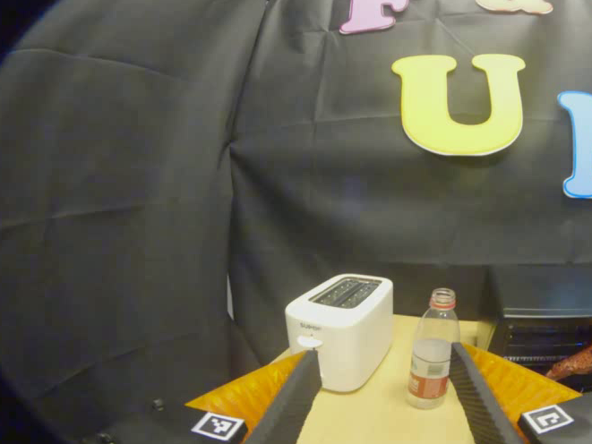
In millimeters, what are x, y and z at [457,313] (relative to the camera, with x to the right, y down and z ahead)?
(393, 270, 604)

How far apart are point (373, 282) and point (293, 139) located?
0.492 meters

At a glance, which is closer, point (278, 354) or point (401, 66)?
point (401, 66)

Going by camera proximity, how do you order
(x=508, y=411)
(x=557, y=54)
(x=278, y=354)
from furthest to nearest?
(x=278, y=354), (x=557, y=54), (x=508, y=411)

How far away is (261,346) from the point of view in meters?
0.921

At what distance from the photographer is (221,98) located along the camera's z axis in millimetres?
765

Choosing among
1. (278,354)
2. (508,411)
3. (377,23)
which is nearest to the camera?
(508,411)

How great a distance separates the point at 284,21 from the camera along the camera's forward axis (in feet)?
2.707

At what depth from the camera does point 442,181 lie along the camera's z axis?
1.955 ft

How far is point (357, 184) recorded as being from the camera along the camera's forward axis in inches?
27.57

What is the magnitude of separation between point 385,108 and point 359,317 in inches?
22.59

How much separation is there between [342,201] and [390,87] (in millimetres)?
373

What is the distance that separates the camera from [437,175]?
600mm

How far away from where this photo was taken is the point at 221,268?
795 mm

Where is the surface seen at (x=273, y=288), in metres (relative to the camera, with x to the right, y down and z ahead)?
(-0.075, 0.227, 0.852)

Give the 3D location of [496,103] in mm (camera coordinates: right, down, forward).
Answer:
(454, -334, 503)

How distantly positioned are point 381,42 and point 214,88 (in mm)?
511

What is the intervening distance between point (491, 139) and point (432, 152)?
0.150m

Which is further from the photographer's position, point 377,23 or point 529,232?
point 377,23

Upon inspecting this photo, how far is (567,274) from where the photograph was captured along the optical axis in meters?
0.328

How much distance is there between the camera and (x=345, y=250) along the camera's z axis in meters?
0.735

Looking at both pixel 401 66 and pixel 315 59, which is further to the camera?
pixel 315 59

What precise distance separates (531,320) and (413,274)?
410mm
